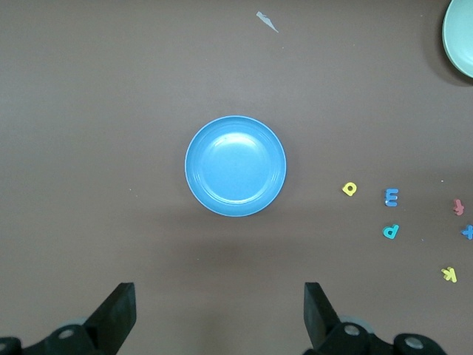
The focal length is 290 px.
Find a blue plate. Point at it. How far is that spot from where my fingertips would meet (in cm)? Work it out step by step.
Where the fingertips would meet: pixel (220, 289), depth ≈ 16.4 cm
Blue plate: pixel (235, 166), depth ≈ 57.6 cm
Forward = object depth − fingertip depth = 57.6 − 16.4 = 41.2 cm
Right of the fingertips ≈ 0.4 cm
Down from the fingertips ≈ -9.0 cm
Total distance = √(forward² + right² + down²) = √(41.2² + 0.4² + (-9.0)²) = 42.2 cm
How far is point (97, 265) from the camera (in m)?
0.611
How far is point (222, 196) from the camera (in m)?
0.582
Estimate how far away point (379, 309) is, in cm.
61.4
